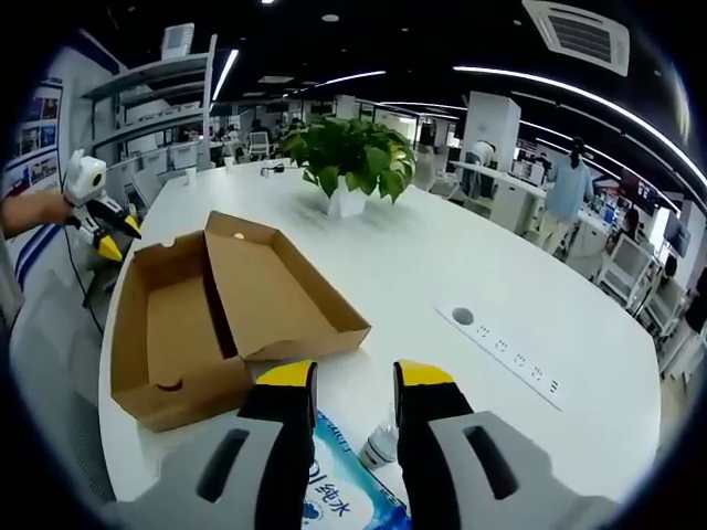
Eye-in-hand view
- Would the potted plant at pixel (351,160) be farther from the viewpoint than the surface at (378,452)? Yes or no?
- Yes
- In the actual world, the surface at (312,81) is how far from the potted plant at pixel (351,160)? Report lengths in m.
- The distance separating the surface at (312,81) and the potted plant at pixel (351,160) is roughly 6.256 meters.
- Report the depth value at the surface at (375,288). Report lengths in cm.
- Along the camera's viewing axis, the surface at (375,288) is 40.6 centimeters out.
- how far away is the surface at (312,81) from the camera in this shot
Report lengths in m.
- Seen from the camera, the surface at (312,81) lies at a depth of 4.733 meters.
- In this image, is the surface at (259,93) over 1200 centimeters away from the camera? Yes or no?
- No
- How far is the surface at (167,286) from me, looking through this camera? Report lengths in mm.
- Seen from the camera, the surface at (167,286) lies at a depth of 336 millimeters.
